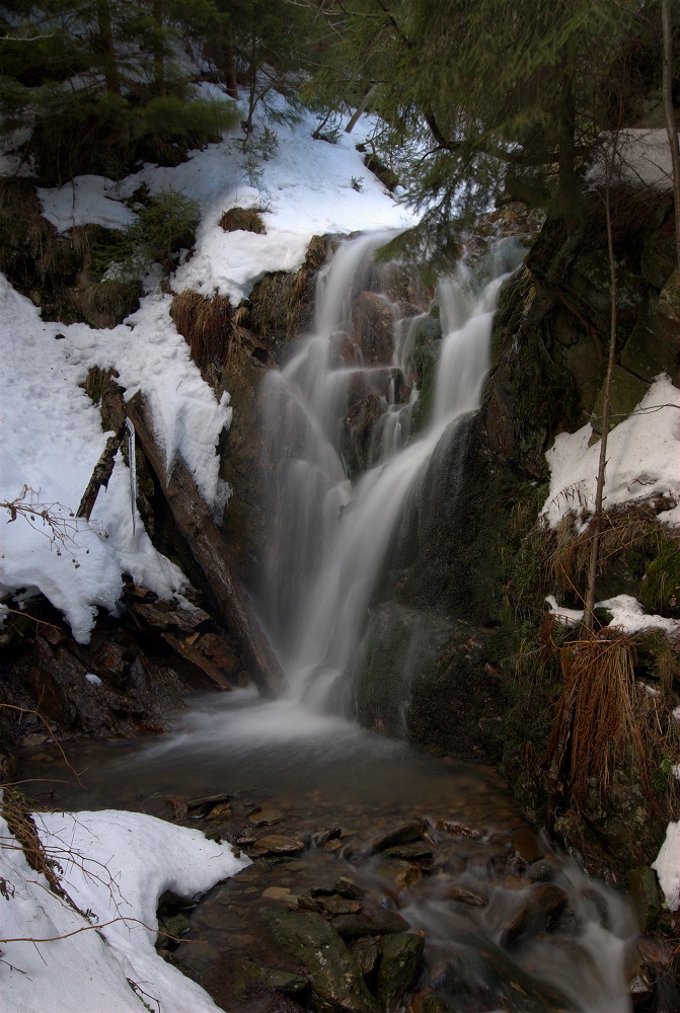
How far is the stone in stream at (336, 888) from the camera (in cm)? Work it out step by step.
Edges: (310, 888), (364, 892)
Physical size ≈ 28.7 cm
Size in pixels = sqrt((364 - 310)^2 + (892 - 888)^2) = 54 px
Focal length ≈ 670 px
Depth = focal length * physical size / size in pixels = 670 * 28.7 / 54 = 356.1 cm
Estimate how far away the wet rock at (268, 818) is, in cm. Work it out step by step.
Edges: (249, 819), (283, 816)
Physical size ≈ 23.0 cm
Size in pixels = sqrt((283 - 249)^2 + (819 - 816)^2) = 34 px
Depth = focal length * physical size / size in pixels = 670 * 23.0 / 34 = 453.2 cm
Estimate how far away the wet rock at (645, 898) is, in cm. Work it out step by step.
Edges: (638, 867), (653, 928)
Physical size ≈ 30.8 cm
Size in pixels = sqrt((653 - 638)^2 + (928 - 867)^2) = 63 px
Depth = focal length * physical size / size in pixels = 670 * 30.8 / 63 = 327.6 cm
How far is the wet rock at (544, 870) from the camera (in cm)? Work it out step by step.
Edges: (526, 871), (557, 870)
Physical size ≈ 17.5 cm
Size in pixels = sqrt((557 - 526)^2 + (871 - 870)^2) = 31 px
Depth = focal length * physical size / size in pixels = 670 * 17.5 / 31 = 378.2 cm
